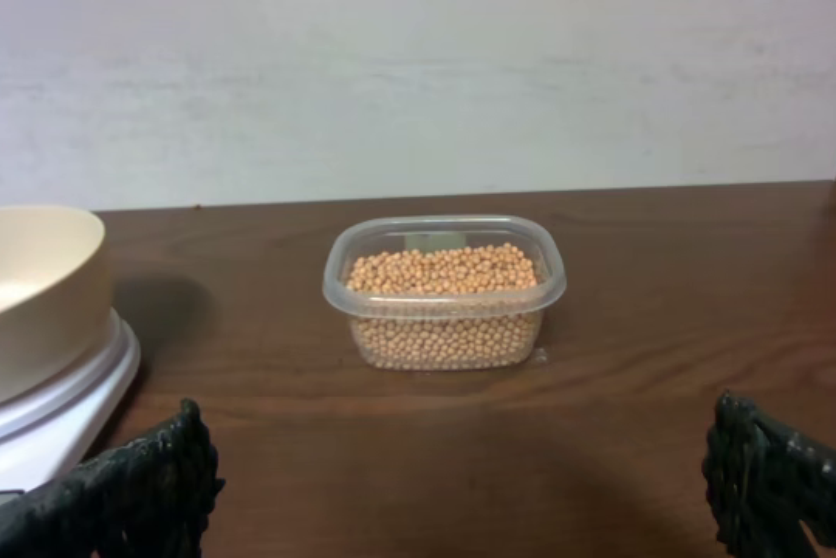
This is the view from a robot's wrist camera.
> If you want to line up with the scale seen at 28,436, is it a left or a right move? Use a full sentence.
To grasp the scale seen at 28,436, the jaws have to slide left.
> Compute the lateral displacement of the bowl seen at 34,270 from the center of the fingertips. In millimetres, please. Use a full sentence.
The left-right offset of the bowl seen at 34,270 with respect to the end effector is 297 millimetres to the left.
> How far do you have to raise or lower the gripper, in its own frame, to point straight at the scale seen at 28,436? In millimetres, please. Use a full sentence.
The up/down offset of the scale seen at 28,436 from the tool axis, in the gripper's frame, is 125 millimetres down.
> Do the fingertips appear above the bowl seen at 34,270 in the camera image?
No.
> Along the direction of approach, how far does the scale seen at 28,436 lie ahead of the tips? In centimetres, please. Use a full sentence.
Only counting the approach direction, the scale seen at 28,436 is forward of the fingertip plane by 14.2 centimetres.
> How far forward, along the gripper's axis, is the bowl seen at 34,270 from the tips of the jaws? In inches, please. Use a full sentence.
The remaining forward travel before the fingers are even with the bowl seen at 34,270 is 9.7 inches.
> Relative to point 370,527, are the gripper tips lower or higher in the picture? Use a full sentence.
In the picture, the gripper tips appear higher than point 370,527.
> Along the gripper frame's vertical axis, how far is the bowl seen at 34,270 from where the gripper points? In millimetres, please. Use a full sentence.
For the arm to point straight at the bowl seen at 34,270, its up/down shift in the gripper's own frame is 71 millimetres down.
